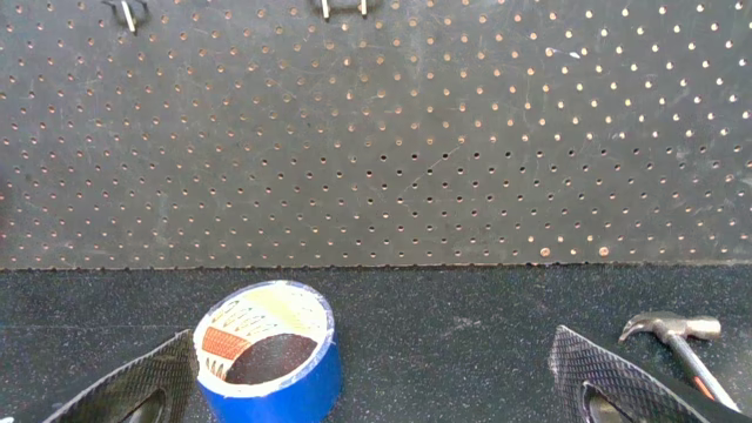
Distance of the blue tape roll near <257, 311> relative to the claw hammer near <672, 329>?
That's roughly 28.9 centimetres.
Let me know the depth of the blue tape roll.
The blue tape roll sits about 27.4 centimetres away.
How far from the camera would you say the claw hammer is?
The claw hammer sits about 26.3 centimetres away.
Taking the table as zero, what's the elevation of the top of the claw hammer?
It reaches 1.6 centimetres.
